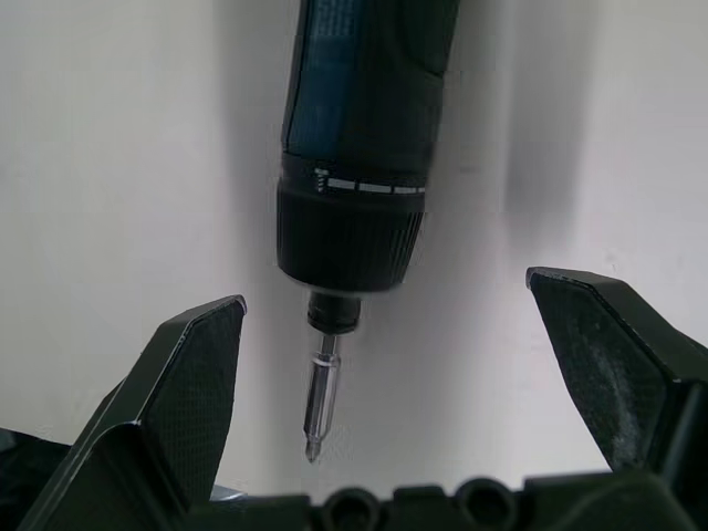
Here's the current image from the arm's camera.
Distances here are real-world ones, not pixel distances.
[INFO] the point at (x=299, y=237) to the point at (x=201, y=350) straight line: 0.042 metres.
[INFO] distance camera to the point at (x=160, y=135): 0.153 metres.
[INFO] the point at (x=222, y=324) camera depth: 0.091 metres.
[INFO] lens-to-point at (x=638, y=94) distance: 0.116 metres.
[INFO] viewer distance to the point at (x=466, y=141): 0.129 metres.
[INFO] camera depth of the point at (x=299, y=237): 0.111 metres.
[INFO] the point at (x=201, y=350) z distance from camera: 0.078 metres.
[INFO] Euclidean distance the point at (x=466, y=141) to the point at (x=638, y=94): 0.046 metres.
